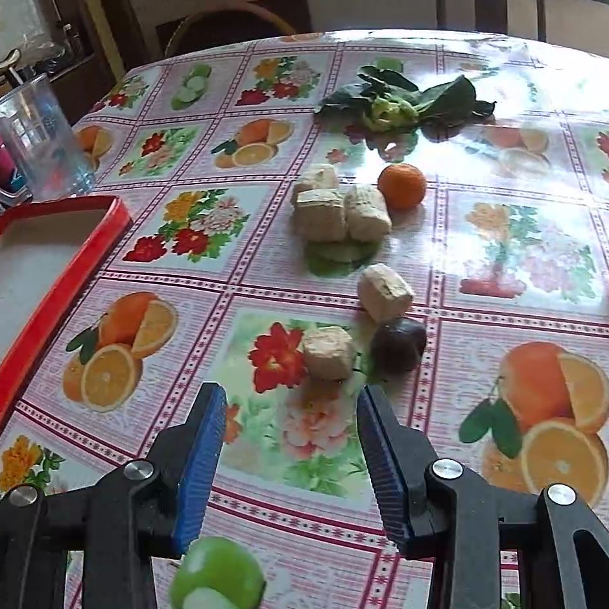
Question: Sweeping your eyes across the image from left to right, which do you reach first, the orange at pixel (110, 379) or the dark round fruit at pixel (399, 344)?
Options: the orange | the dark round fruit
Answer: the orange

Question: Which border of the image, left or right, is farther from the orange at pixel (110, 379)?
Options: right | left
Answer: right

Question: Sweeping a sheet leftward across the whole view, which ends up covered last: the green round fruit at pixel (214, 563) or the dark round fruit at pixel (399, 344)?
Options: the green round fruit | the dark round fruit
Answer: the green round fruit

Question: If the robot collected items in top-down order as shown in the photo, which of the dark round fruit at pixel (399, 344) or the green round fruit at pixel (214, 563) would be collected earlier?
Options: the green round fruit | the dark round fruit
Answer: the dark round fruit

